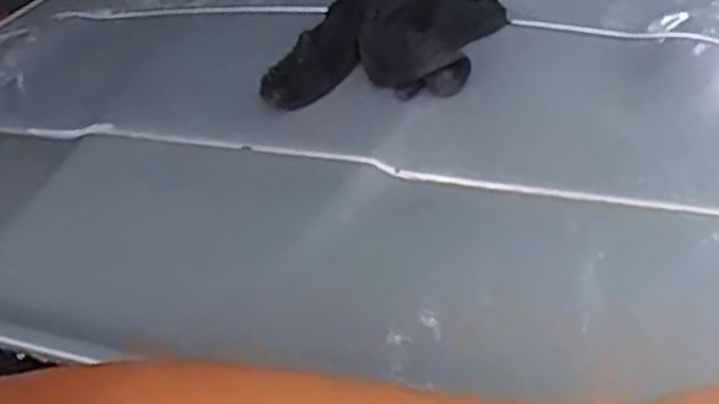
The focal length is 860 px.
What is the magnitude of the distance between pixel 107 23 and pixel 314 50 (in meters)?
0.307

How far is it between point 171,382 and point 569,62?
382mm

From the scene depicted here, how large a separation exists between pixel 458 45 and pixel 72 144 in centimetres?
31.2

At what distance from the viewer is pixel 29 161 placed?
2.391ft

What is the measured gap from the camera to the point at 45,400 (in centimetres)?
34.4

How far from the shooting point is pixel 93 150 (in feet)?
2.183

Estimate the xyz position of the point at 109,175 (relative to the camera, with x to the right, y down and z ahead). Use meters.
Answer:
(-0.184, -0.021, 0.661)

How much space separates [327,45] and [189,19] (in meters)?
0.222

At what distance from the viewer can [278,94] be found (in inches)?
24.89

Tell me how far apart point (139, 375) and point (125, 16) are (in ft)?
1.904

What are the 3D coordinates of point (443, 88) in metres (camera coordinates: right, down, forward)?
(0.059, -0.079, 0.596)

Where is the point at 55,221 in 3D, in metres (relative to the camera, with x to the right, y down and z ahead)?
(-0.226, 0.013, 0.676)

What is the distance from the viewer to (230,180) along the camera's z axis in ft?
2.058

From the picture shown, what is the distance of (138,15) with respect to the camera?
2.821 ft

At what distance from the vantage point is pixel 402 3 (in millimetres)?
630

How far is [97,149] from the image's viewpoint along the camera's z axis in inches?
26.08

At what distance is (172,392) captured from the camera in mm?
346
